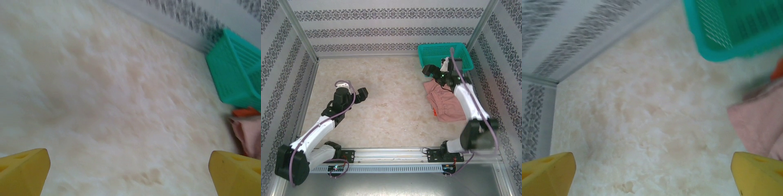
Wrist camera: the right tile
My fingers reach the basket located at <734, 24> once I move 144 millimetres to the right, 70 millimetres up and 240 millimetres forward.
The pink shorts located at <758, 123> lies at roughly 198 millimetres from the camera.
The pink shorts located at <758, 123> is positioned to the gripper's right.
